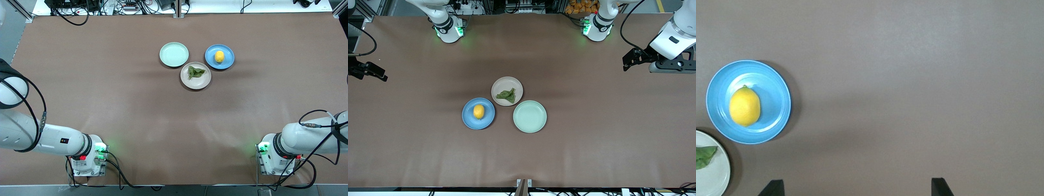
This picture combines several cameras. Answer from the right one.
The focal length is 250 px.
The physical width of the lemon at column 744, row 106 comes out to 2.8 inches.
The distance between the lens and the lemon at column 744, row 106 is 21.3 inches.
